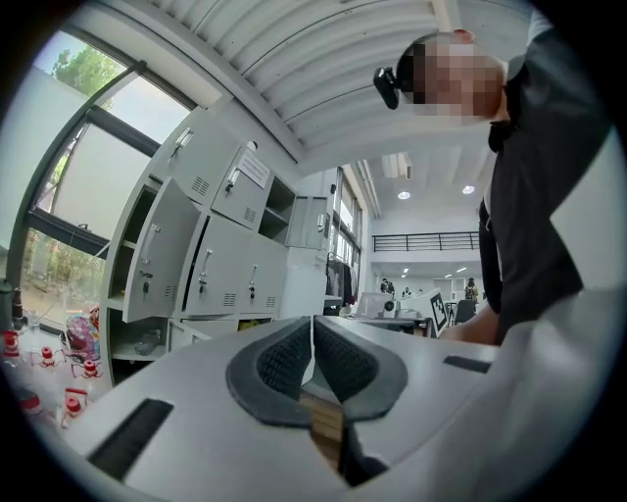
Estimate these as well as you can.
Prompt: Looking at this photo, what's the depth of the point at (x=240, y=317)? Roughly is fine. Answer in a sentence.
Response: I'd estimate 69cm.

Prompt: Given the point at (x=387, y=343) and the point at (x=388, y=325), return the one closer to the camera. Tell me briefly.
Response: The point at (x=387, y=343).

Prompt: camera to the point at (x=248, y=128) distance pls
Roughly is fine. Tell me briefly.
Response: Depth: 123cm.

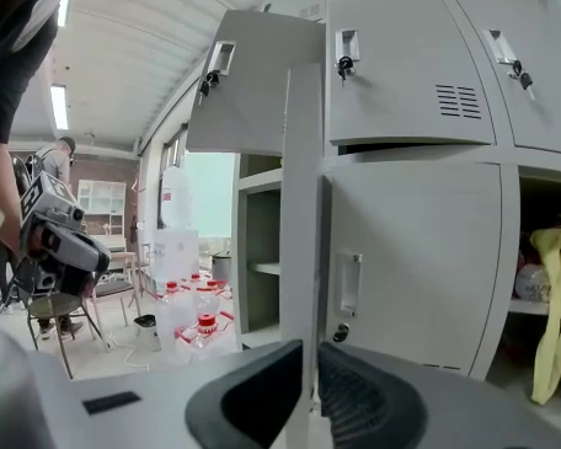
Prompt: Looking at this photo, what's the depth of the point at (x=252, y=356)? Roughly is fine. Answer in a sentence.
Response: I'd estimate 8cm.

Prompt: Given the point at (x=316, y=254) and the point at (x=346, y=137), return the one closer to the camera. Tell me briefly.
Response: The point at (x=316, y=254).

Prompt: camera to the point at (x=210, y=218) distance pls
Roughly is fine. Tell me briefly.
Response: Depth: 219cm.

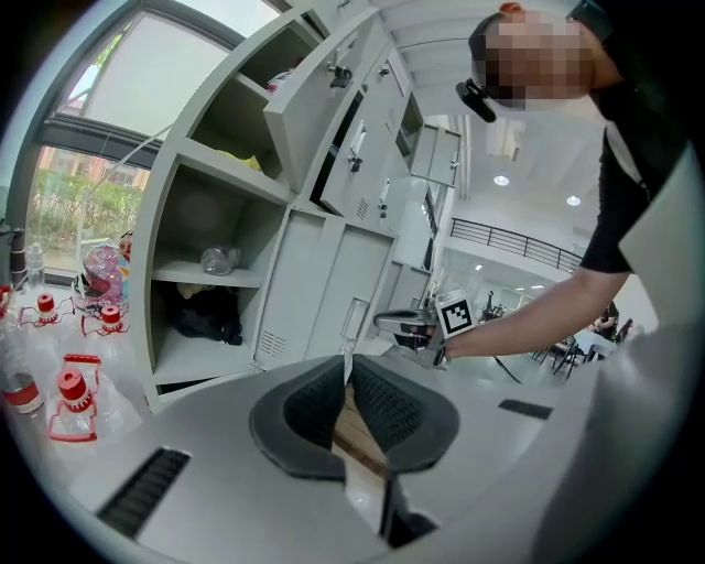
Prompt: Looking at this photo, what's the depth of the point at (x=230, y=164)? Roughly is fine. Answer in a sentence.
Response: I'd estimate 23cm.

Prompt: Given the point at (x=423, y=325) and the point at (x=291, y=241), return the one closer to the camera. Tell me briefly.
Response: The point at (x=423, y=325).

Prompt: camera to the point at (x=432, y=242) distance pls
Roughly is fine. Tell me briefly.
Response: Depth: 254cm.

